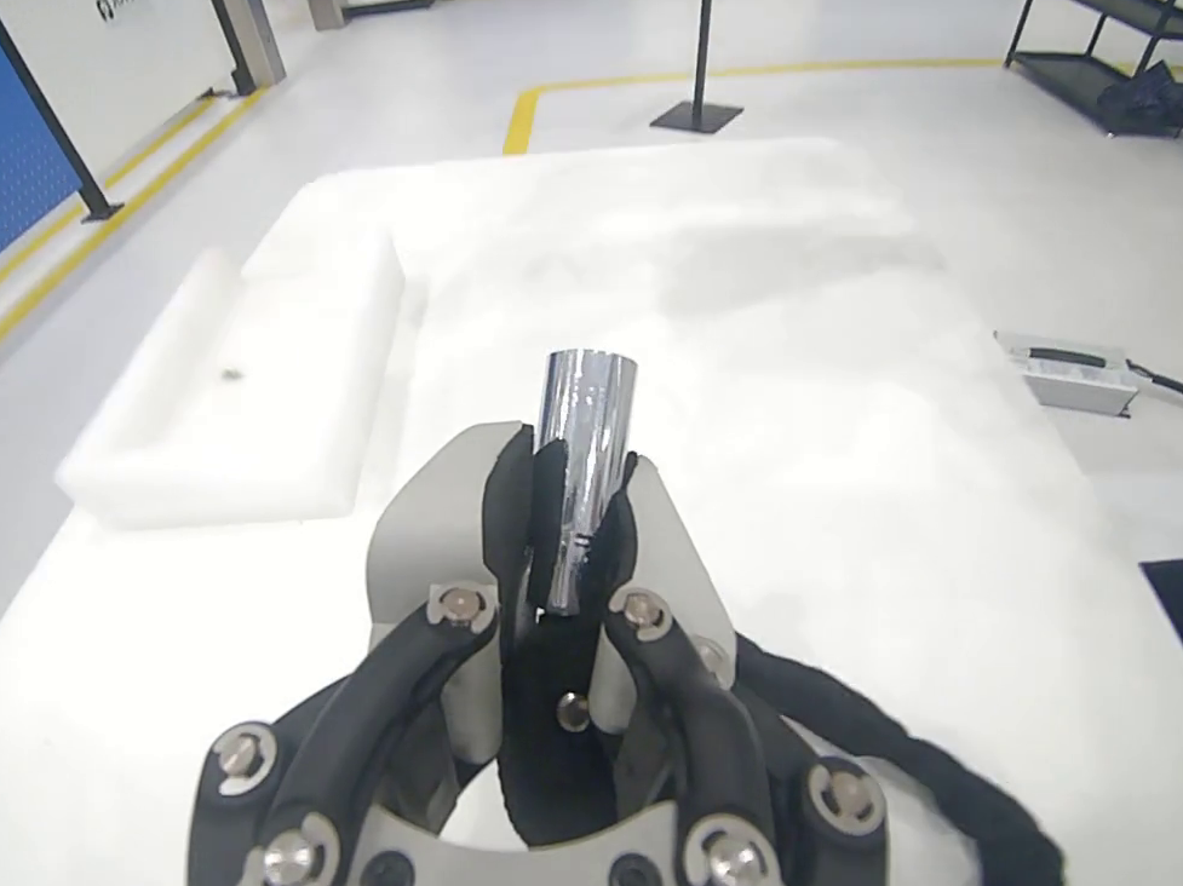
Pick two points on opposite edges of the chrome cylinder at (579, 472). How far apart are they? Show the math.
True size: about 5.1 cm
Edges: (566, 612), (592, 350)
Size in the image = sqrt((592 - 566)^2 + (612 - 350)^2) = 263 px
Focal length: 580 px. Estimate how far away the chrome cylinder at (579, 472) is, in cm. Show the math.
Distance = focal length * true size / size in the image = 580 * 5.1 / 263 = 11.2 cm
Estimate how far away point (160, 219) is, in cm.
223.9
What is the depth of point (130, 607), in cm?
31.0
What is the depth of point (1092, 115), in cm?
192.6
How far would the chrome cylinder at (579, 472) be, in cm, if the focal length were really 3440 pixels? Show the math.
Distance = focal length * true size / size in the image = 3440 * 5.1 / 263 = 66.7 cm
